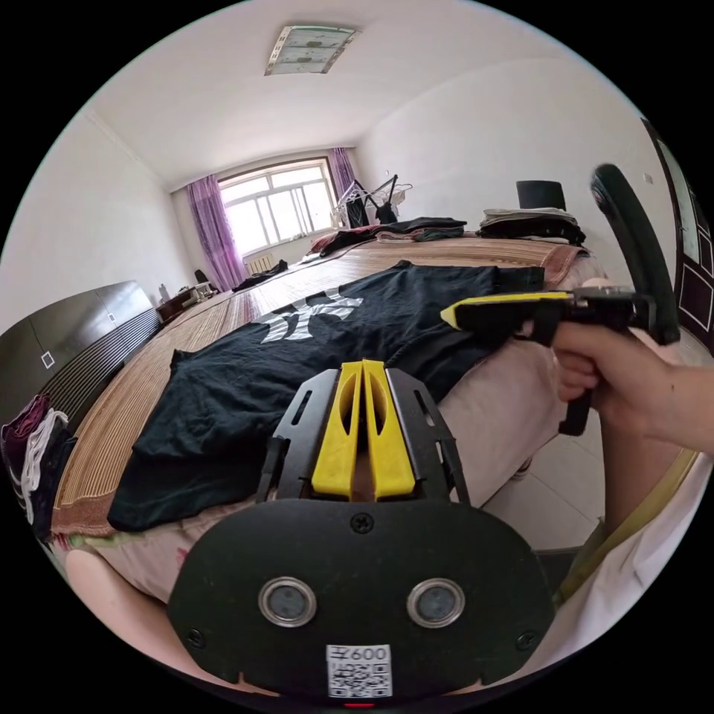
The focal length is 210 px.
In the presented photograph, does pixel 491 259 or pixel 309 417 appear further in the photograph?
pixel 491 259

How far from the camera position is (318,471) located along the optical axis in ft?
0.22

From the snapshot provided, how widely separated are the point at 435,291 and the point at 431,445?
278 millimetres

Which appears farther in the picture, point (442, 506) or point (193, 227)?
point (193, 227)

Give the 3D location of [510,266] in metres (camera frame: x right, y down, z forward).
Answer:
(0.327, -0.213, 0.359)

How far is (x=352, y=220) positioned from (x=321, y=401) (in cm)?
391.8

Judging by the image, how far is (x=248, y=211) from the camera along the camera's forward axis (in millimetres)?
3235

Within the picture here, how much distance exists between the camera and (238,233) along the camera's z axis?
3329 mm

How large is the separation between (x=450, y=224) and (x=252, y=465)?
127.5cm

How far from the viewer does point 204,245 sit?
9.491 feet

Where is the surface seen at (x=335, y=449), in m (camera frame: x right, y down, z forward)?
(-0.010, 0.032, 0.073)

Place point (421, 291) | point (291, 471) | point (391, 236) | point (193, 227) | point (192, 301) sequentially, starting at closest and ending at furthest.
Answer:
point (291, 471) → point (421, 291) → point (391, 236) → point (192, 301) → point (193, 227)

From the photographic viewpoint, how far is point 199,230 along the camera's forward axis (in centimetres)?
274.0

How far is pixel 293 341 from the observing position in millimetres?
257

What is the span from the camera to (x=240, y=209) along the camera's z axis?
313.9cm

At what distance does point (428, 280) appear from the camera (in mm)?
335

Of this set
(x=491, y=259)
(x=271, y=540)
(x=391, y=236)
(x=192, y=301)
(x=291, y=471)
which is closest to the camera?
(x=271, y=540)

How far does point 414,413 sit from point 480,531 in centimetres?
5.4

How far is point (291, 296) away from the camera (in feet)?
1.88

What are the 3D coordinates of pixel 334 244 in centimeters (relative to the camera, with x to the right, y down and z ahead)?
(-19.7, -86.8, 137.0)

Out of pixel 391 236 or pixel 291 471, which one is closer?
pixel 291 471

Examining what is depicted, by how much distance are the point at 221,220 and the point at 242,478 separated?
4.68 m
